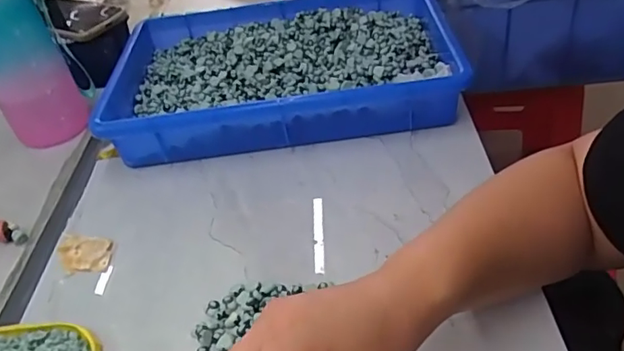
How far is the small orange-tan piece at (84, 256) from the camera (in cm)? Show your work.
Opposite edges: (57, 252), (112, 252)
Real size ≈ 4.8 cm
Apparent size = 112 - 57 = 55 px
Focal length ≈ 540 px
Depth = focal length · real size / apparent size = 540 · 4.8 / 55 = 47.1 cm
